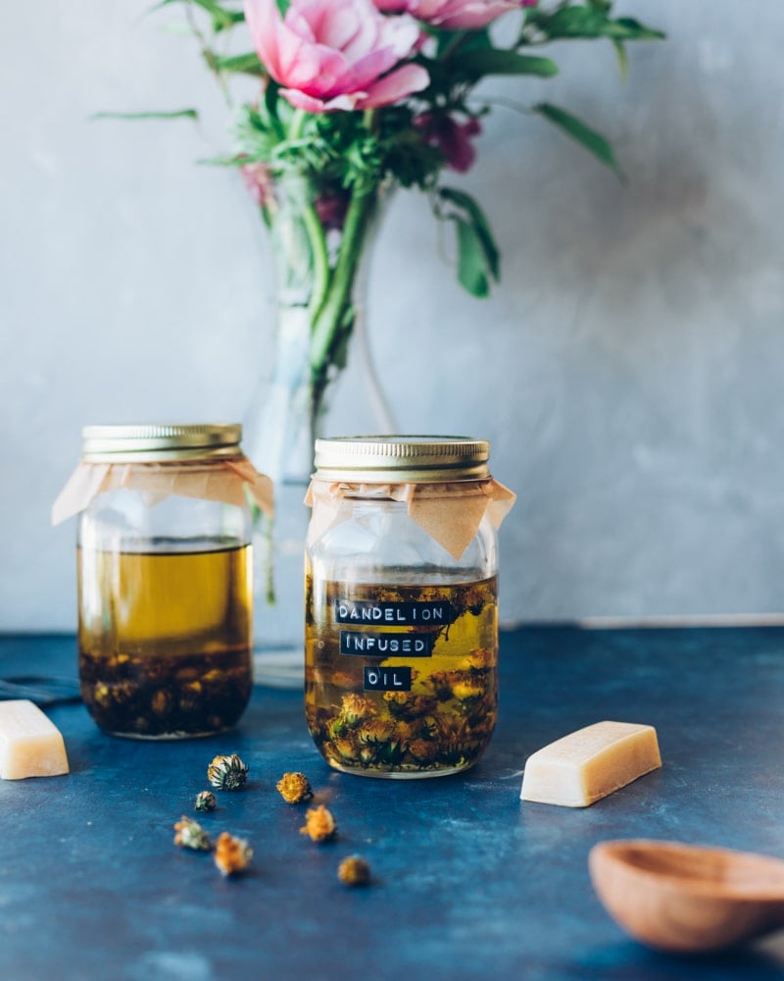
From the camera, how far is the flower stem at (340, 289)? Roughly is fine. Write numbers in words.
eight hundred fifty-nine millimetres

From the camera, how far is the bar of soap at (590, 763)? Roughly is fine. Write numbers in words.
six hundred eighty-eight millimetres

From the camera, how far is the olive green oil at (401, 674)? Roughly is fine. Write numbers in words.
six hundred ninety-five millimetres

